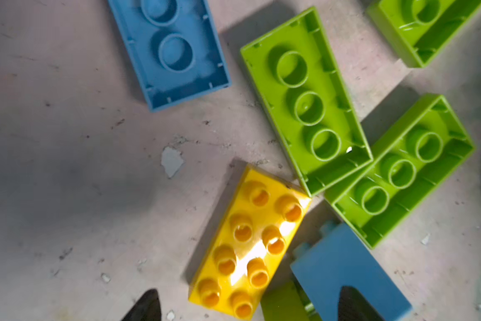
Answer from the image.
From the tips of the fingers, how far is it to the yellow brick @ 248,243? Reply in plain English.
The fingertips are 3.2 centimeters from the yellow brick @ 248,243.
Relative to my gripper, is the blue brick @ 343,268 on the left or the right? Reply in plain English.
Confirmed: right.
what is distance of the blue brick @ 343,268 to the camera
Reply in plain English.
Somewhere near 12.0 centimeters.
